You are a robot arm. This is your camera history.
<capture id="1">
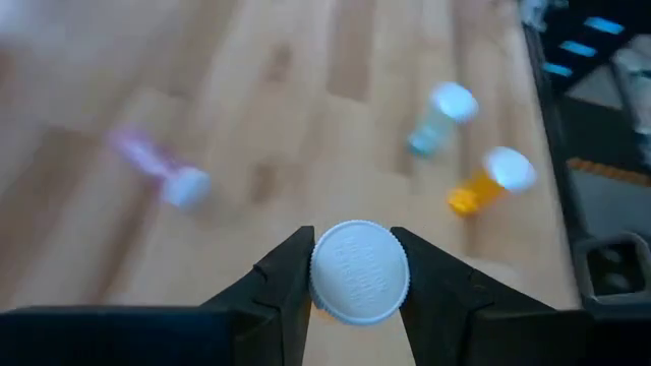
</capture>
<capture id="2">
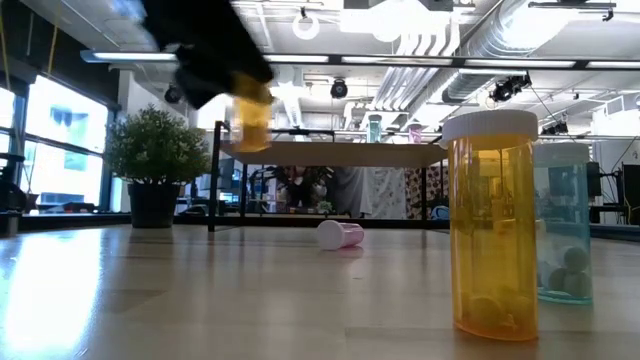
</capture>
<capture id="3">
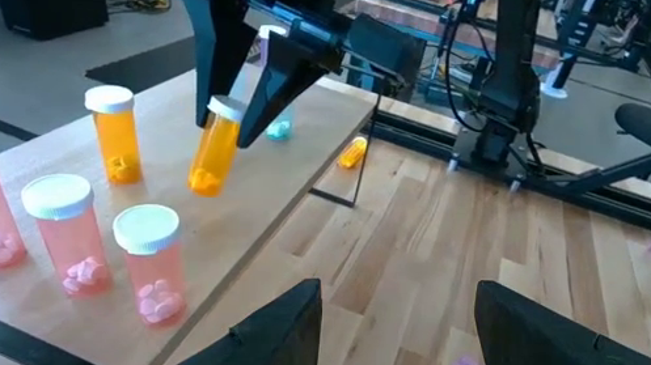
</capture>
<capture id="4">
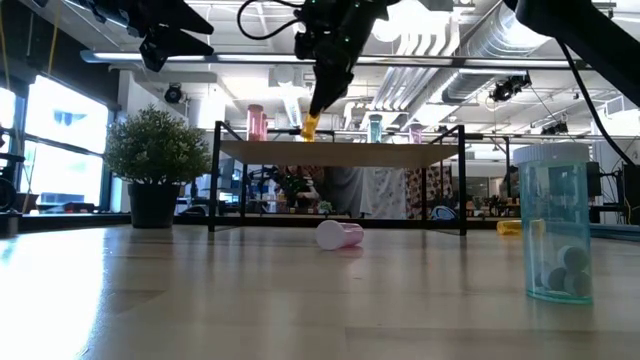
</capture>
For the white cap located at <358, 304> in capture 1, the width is 2.5 centimetres.
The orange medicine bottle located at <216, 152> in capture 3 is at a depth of 27.5 centimetres.
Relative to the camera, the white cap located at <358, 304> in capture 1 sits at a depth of 7.7 centimetres.
